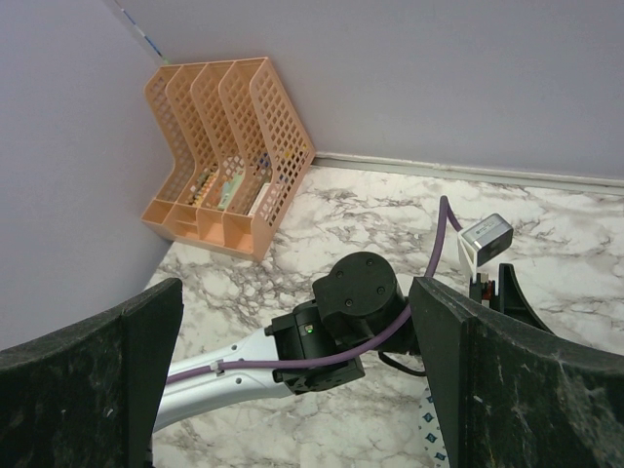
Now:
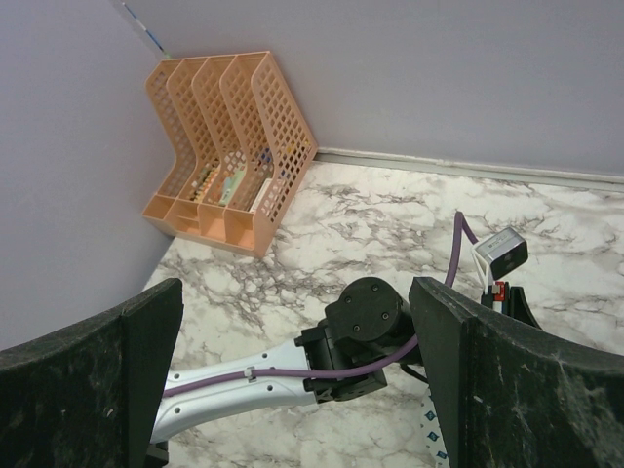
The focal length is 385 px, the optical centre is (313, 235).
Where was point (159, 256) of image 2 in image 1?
[157, 261]
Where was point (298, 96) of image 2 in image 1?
[296, 101]
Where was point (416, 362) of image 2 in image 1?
moved
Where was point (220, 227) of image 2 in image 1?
[219, 231]
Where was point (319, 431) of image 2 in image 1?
[318, 434]
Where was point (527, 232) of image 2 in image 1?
[523, 235]
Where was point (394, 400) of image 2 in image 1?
[393, 402]
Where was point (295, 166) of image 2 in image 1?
[294, 170]
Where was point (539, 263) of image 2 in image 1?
[535, 265]
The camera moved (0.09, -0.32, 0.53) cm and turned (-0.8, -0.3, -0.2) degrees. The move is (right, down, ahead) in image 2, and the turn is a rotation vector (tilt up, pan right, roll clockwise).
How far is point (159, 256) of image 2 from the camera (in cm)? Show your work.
Same point in image 1: (157, 261)
Lens distortion: small
Corrected for the turn = (157, 261) rotated by (0.8, 0.3, 0.2) degrees = (159, 255)
Disparity in y = 255 - 256 = -1 px, too small to triangulate
Depth ≈ 99.7 cm
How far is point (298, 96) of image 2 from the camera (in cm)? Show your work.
Same point in image 1: (296, 101)
Lens distortion: small
Corrected for the turn = (296, 101) rotated by (0.8, 0.3, 0.2) degrees = (298, 95)
Disparity in y = 95 - 96 = -1 px, too small to triangulate
Depth ≈ 82.4 cm
